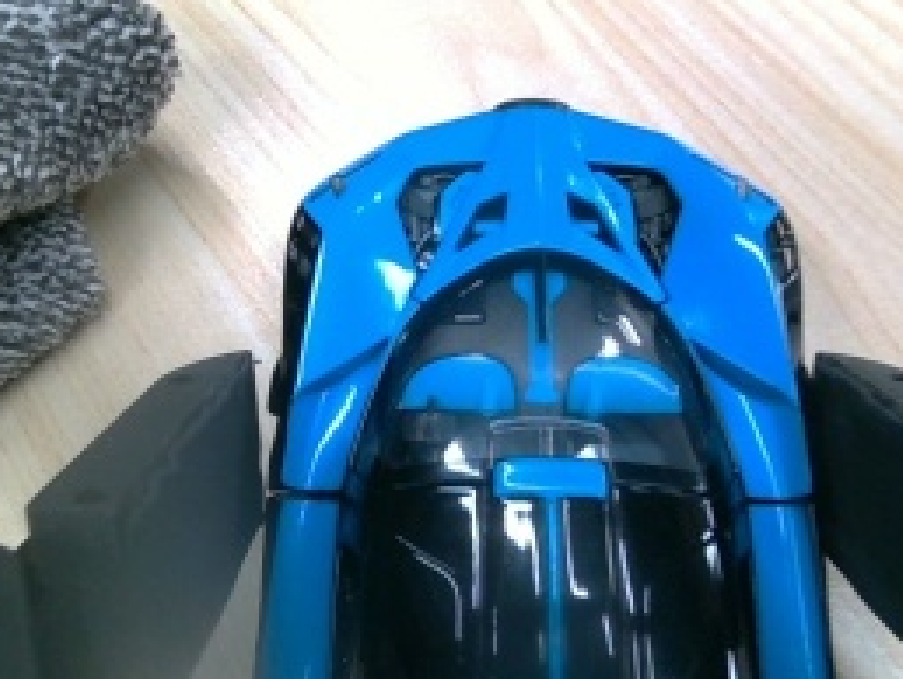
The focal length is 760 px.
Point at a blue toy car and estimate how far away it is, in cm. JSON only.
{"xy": [544, 596], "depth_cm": 7.1}
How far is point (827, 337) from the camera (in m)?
0.12
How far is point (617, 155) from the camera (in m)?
0.09
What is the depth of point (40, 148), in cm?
10.2
